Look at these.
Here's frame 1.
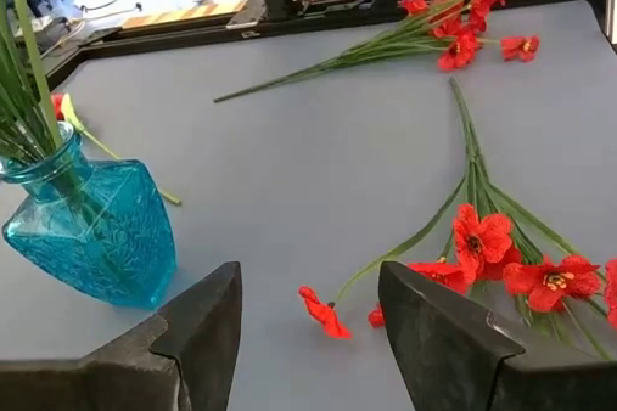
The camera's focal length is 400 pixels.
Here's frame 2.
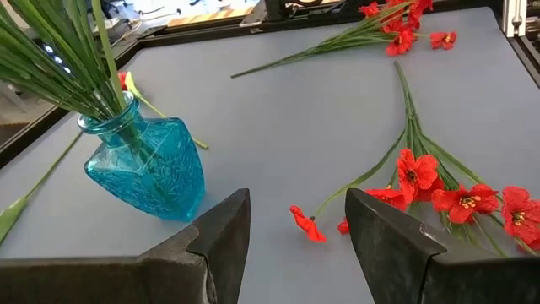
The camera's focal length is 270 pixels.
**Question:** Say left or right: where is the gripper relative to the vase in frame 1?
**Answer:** right

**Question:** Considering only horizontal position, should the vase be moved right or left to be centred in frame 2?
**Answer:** right

